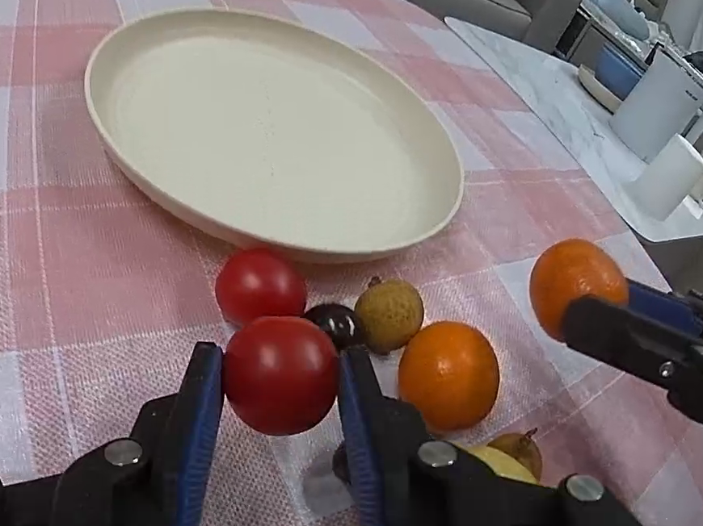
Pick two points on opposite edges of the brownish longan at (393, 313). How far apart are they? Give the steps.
Actual span ≈ 2.8 cm
Opposite edges: (360, 326), (423, 302)
Span in pixels = √((423 - 360)² + (326 - 302)²) = 67 px
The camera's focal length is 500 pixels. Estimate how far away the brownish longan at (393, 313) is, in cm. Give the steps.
Distance from the camera = focal length · actual span / span in pixels = 500 · 2.8 / 67 = 20.9 cm
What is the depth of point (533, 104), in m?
0.76
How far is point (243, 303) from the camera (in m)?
0.18
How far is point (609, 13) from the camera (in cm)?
181.8
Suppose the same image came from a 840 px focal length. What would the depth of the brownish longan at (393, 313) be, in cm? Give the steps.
Distance from the camera = focal length · actual span / span in pixels = 840 · 2.8 / 67 = 35.1 cm
